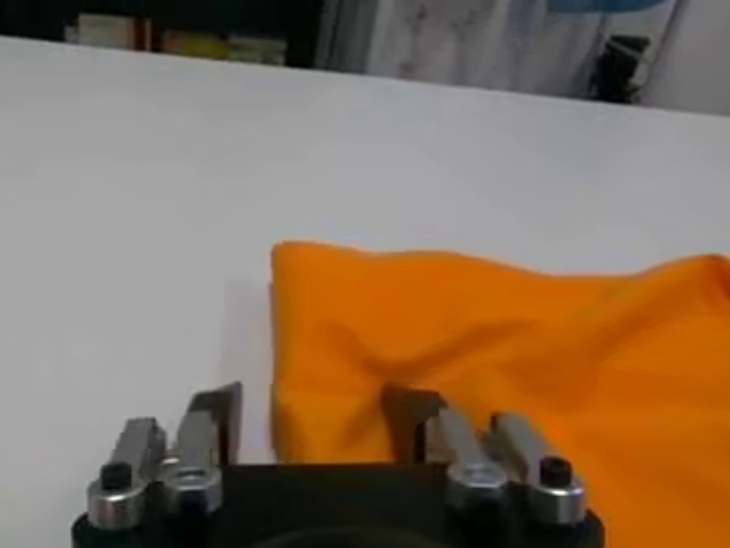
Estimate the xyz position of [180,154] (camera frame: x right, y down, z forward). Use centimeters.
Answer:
(-11.6, -7.5, 40.4)

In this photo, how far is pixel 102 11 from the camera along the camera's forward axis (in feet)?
5.234

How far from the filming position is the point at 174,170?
383 mm

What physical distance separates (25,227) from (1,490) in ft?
0.512

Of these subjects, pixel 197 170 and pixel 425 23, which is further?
pixel 425 23

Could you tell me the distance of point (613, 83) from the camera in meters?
1.882

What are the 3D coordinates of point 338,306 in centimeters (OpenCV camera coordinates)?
(-1.1, 1.3, 27.4)

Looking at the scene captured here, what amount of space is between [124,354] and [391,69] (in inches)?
53.66

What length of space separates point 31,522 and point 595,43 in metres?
2.056

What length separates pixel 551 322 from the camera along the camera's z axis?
286mm

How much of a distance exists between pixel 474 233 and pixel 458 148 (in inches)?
5.25

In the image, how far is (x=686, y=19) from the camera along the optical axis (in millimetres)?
1988

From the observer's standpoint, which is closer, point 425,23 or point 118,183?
point 118,183

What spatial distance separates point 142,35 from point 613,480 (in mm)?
1629

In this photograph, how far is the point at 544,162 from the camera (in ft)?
1.645

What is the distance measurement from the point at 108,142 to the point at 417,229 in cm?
20.0

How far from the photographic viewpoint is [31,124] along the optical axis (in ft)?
1.320

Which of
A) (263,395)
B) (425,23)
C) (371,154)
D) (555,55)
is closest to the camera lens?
(263,395)

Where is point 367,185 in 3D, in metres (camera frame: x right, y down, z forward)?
(0.000, -0.055, 0.414)

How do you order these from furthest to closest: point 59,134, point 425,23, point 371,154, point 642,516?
1. point 425,23
2. point 371,154
3. point 59,134
4. point 642,516

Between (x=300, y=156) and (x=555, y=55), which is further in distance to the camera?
(x=555, y=55)

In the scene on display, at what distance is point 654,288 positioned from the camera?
318 millimetres

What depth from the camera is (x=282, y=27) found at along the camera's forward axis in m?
1.715
